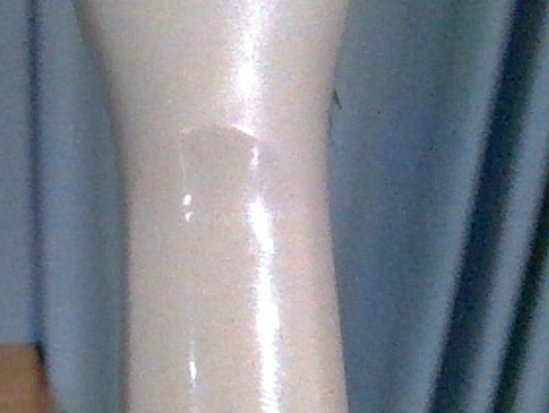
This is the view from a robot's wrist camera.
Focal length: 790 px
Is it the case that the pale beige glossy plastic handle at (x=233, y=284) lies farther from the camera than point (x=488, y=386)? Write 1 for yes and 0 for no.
0

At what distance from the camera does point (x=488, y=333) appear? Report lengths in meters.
0.802m

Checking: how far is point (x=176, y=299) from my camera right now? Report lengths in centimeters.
7.6cm

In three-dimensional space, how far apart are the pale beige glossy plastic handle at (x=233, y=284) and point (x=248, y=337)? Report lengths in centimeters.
0.5cm

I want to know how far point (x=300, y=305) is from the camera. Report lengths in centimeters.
7.7cm

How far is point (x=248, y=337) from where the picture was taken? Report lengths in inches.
2.9in

